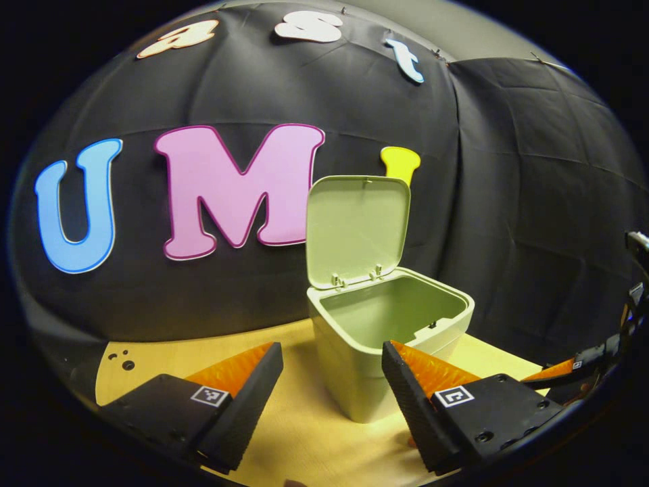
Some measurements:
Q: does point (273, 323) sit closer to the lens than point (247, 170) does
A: nope
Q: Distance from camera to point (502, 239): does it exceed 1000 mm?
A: nope
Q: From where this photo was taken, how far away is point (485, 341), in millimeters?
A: approximately 662 mm
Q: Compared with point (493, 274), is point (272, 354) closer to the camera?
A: yep
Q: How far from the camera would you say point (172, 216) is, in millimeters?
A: approximately 346 mm
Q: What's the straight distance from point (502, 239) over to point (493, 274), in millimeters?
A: approximately 161 mm
